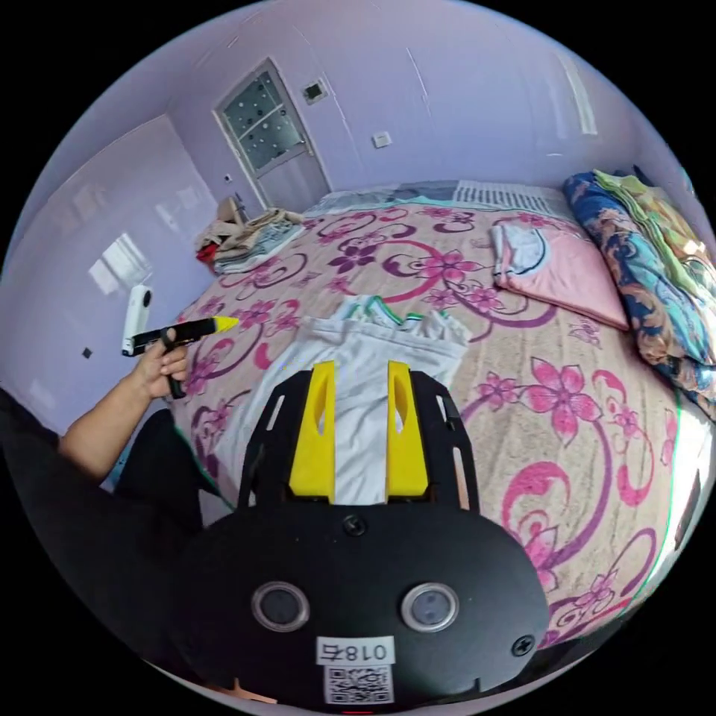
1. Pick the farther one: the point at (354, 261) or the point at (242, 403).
The point at (354, 261)
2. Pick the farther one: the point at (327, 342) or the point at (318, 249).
The point at (318, 249)
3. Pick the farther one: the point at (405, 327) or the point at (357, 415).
The point at (405, 327)
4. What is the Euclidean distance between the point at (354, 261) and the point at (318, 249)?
About 0.225m
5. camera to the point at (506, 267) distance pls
About 0.358m
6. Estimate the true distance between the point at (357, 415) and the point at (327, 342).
About 0.157m
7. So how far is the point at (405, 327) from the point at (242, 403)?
About 0.335m
